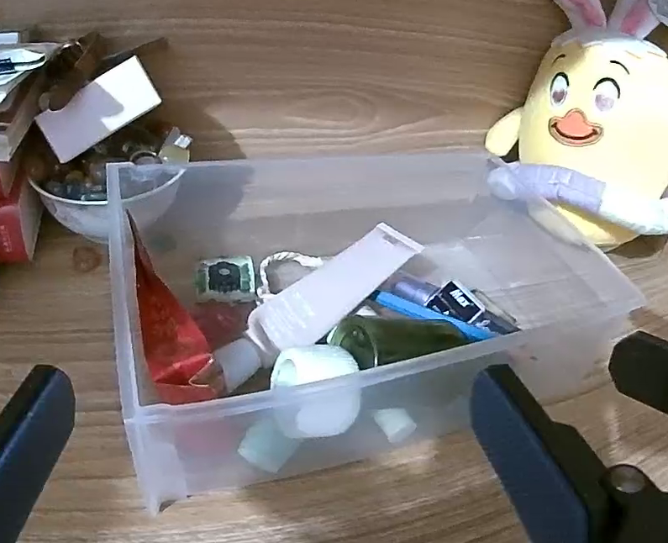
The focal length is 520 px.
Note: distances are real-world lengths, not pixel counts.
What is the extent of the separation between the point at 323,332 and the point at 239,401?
0.345 feet

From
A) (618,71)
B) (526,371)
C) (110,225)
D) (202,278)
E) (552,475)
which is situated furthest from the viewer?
(618,71)

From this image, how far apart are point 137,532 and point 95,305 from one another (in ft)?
0.47

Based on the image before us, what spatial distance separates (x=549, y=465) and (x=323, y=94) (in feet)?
1.19

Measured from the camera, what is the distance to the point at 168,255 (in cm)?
30.4

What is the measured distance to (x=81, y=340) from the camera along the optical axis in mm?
260

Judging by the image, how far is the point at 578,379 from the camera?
288 mm

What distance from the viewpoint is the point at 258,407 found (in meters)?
0.17

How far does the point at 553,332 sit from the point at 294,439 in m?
0.12

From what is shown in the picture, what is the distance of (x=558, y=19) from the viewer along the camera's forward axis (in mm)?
408

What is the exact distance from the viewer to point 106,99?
10.53 inches

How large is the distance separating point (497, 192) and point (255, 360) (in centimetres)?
20.9

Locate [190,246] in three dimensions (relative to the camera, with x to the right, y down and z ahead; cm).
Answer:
(-8.7, -1.5, 30.5)

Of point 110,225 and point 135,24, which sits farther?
point 135,24

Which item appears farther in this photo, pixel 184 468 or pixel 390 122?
pixel 390 122

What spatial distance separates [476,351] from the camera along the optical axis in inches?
7.87

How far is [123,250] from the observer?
21.0cm

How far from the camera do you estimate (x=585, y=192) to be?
337mm

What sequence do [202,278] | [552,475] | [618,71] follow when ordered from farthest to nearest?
1. [618,71]
2. [202,278]
3. [552,475]

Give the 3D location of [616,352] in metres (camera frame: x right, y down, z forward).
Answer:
(0.084, 0.025, 0.135)

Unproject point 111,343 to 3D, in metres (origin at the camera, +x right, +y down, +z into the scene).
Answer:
(-0.121, 0.041, 0.263)

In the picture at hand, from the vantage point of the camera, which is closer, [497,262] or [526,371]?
[526,371]

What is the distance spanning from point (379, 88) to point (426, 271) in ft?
0.52
